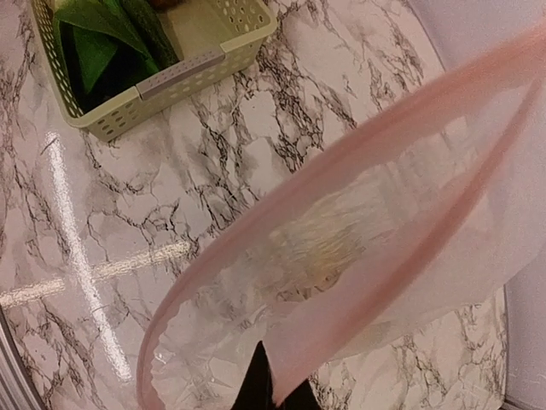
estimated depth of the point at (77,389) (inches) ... 9
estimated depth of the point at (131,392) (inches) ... 10
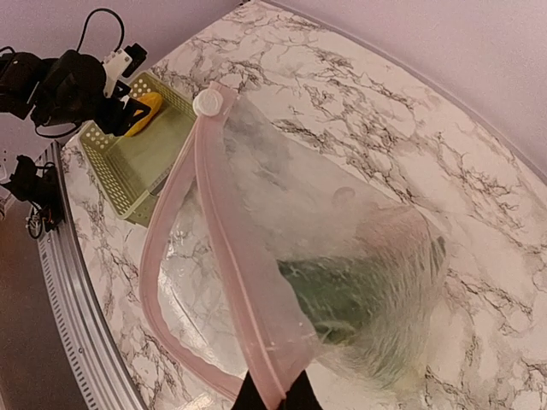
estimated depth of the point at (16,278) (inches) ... 22
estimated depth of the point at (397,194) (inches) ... 15
